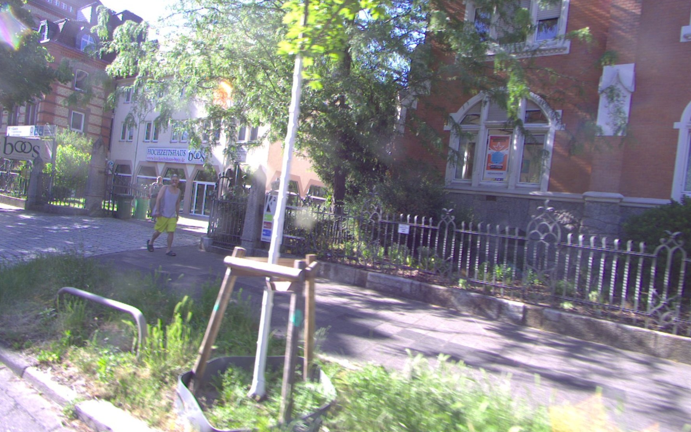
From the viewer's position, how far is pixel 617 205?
9.53 metres

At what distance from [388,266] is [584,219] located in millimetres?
5751

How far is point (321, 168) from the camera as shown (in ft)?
51.2

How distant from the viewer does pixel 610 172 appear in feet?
31.7

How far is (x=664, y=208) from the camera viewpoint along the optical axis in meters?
8.48

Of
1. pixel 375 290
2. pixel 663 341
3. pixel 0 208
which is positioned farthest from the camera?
pixel 0 208

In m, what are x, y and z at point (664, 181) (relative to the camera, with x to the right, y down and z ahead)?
(8.01, -0.84, 9.62)

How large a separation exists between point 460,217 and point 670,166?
17.3 feet

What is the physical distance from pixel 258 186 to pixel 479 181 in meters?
7.05

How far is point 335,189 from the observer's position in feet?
42.8

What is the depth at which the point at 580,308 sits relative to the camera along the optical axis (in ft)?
19.6

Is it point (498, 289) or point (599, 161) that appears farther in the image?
point (599, 161)

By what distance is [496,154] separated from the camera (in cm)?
1200

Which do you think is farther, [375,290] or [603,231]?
[603,231]

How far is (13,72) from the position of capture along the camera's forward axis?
45.8ft

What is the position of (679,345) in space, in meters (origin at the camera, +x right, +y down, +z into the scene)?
(4.18, 1.55, 4.76)

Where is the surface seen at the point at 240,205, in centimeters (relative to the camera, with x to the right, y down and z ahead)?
(-249, -24, 924)

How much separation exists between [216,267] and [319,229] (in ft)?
8.83

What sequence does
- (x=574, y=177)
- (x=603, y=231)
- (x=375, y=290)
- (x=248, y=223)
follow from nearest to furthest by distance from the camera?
(x=375, y=290)
(x=248, y=223)
(x=603, y=231)
(x=574, y=177)

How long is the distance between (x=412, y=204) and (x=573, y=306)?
509cm

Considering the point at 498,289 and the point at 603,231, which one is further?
the point at 603,231

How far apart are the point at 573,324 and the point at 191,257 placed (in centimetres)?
743

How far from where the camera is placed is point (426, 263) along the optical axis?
8763mm
